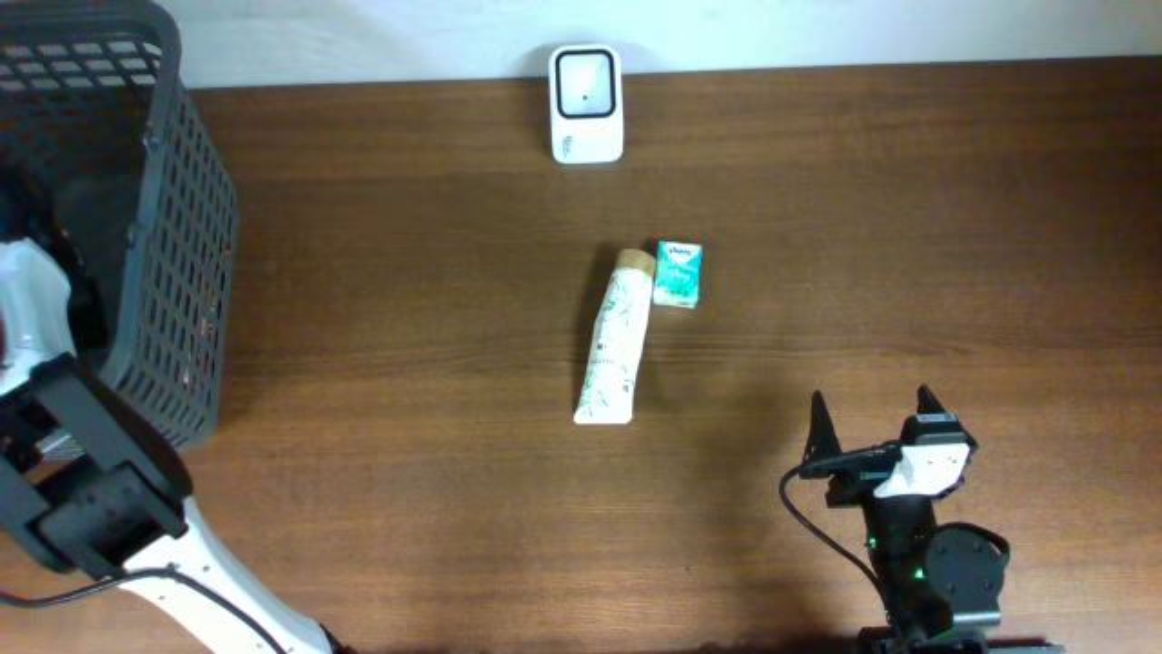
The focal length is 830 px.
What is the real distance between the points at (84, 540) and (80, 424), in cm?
7.8
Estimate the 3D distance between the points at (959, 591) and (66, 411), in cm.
60.8
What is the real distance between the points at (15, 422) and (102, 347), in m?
0.344
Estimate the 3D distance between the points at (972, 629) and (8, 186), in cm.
87.3
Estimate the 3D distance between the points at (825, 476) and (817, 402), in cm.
6.7
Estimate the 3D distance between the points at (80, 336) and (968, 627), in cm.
82.8
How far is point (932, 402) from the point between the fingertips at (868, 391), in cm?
5.5
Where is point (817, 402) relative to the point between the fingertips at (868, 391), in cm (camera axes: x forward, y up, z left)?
-1.7, -0.9, 5.2
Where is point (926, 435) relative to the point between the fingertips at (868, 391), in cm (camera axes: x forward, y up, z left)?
-0.6, -4.0, -5.2
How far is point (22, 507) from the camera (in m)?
0.511
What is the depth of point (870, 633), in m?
0.708
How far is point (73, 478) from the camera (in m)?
0.532
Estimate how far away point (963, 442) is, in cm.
71.4
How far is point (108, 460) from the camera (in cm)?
52.4
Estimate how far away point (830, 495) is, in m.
0.739
